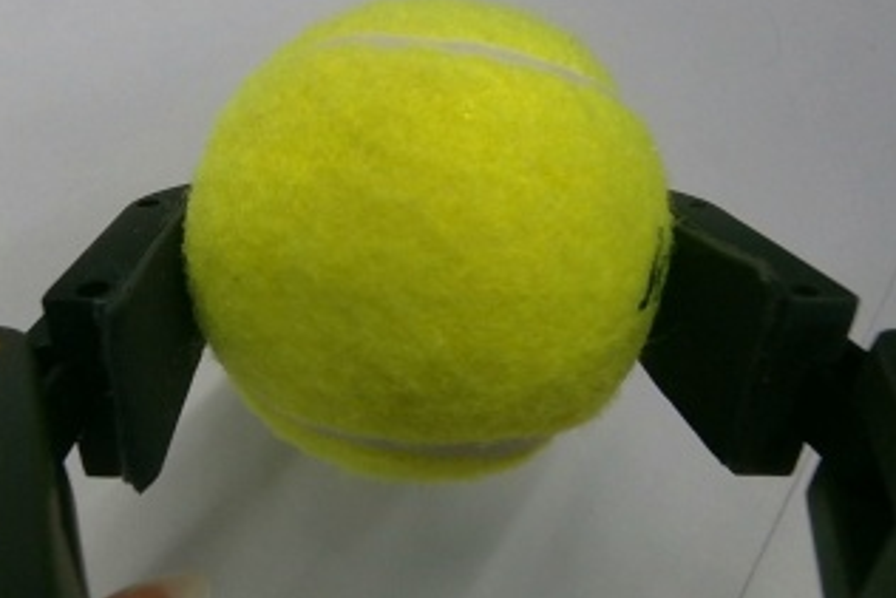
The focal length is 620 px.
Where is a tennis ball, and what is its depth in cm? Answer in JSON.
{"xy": [429, 213], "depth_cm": 7.2}
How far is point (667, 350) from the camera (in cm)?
9.8
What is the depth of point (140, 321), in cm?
8.0
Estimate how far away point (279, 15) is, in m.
0.19
